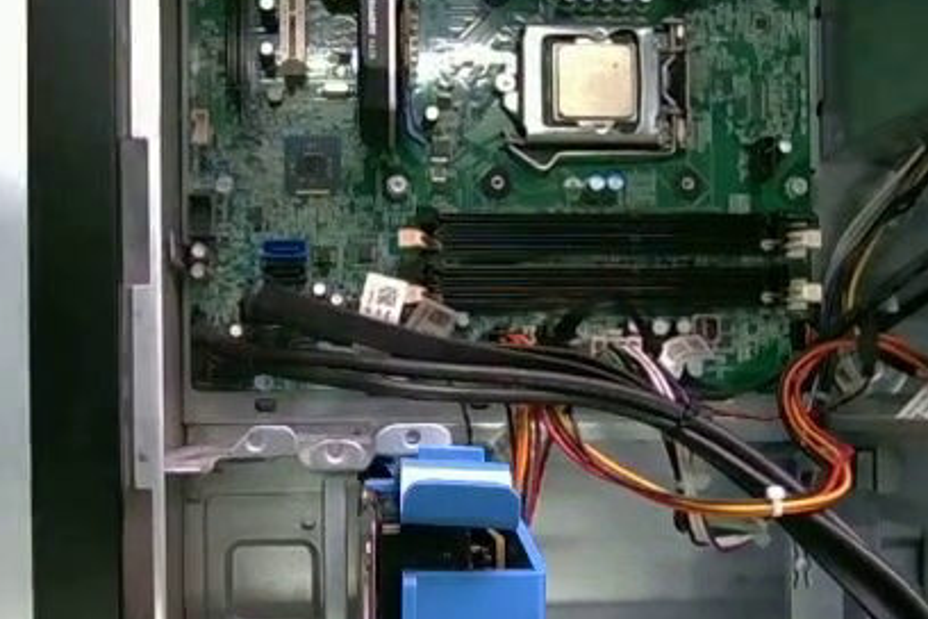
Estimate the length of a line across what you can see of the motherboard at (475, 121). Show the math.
Real size: about 24.2 cm
Edge pixels: (190, 120), (811, 124)
Apparent size = sqrt((811 - 190)^2 + (124 - 120)^2) = 621 px
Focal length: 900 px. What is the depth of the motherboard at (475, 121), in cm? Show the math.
Depth = focal length * real size / apparent size = 900 * 24.2 / 621 = 35.1 cm
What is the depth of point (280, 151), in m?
0.344
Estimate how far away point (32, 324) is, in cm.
18.8
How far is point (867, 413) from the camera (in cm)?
31.9
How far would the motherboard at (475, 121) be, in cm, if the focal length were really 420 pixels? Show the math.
Depth = focal length * real size / apparent size = 420 * 24.2 / 621 = 16.4 cm
